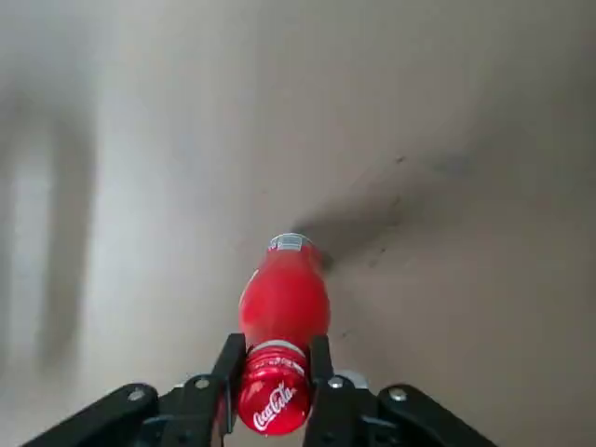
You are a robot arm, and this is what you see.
Guess how far the cola at 284,307 is from the lens. Use inches. Round it. Return JSON. -> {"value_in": 7}
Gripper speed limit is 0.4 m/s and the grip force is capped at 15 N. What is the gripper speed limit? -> The gripper speed limit is 0.4 m/s.
Pixel 515,272 or pixel 266,378, farther from camera? Return JSON. -> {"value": "pixel 515,272"}
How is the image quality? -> Soft and slightly blurry.
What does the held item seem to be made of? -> It seems to be made of plastic.
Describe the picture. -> A black two-fingered gripper holds a red Coca-Cola bottle by its cap end above a plain, shiny greyish-beige surface with shadows and a few small specks.
